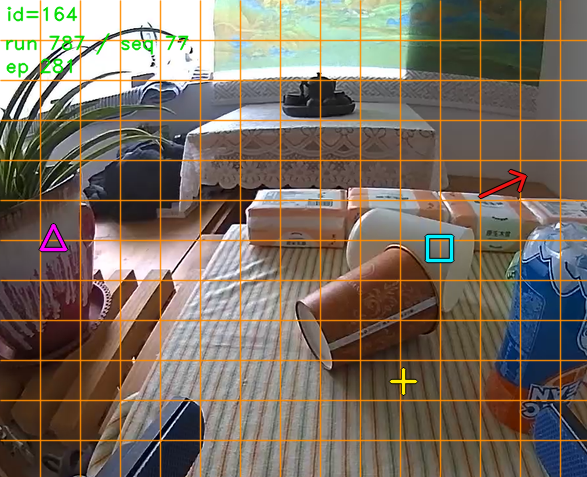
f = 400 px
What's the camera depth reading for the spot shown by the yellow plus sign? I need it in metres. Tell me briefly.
The camera is 0.263 metres from the spot shown by the yellow plus sign.
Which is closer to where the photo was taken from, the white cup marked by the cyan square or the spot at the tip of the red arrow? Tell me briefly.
The nearer one is the white cup marked by the cyan square.
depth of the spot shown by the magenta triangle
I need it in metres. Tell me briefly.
The spot shown by the magenta triangle sits about 0.292 metres away.
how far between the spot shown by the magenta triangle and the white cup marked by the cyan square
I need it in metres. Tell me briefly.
It comes to 0.316 metres.
